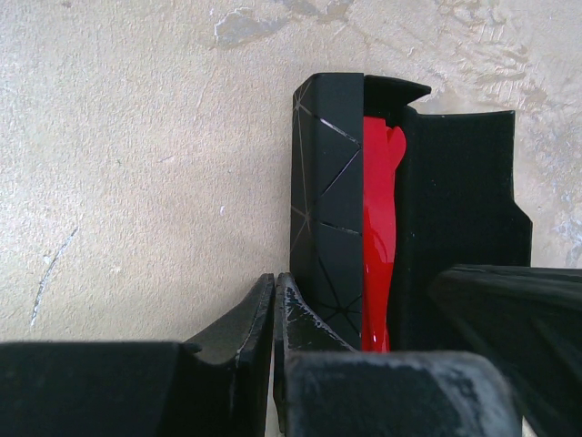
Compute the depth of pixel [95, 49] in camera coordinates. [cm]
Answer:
About 12.7 cm
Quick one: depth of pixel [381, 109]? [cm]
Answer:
About 15.0 cm
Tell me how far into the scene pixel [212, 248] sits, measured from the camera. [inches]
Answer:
About 5.7 in
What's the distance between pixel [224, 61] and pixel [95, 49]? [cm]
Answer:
About 4.7 cm
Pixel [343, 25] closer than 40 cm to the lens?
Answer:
Yes
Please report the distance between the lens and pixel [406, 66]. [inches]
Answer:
About 7.0 in
